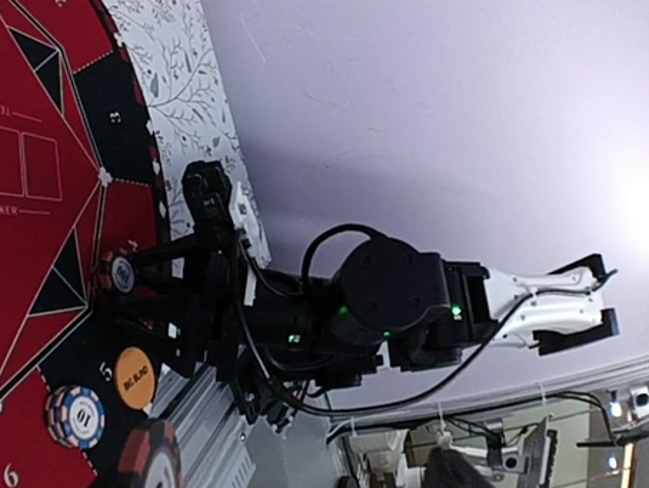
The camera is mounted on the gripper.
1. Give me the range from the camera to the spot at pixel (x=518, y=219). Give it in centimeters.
About 72.0 centimeters
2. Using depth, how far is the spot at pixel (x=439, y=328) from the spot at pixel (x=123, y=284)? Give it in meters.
About 0.234 meters
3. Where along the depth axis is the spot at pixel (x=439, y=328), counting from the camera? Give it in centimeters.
About 35.2 centimeters
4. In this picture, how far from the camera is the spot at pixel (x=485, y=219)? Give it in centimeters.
About 72.9 centimeters
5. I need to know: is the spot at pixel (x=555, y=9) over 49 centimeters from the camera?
Yep
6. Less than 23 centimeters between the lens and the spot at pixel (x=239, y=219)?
Nope
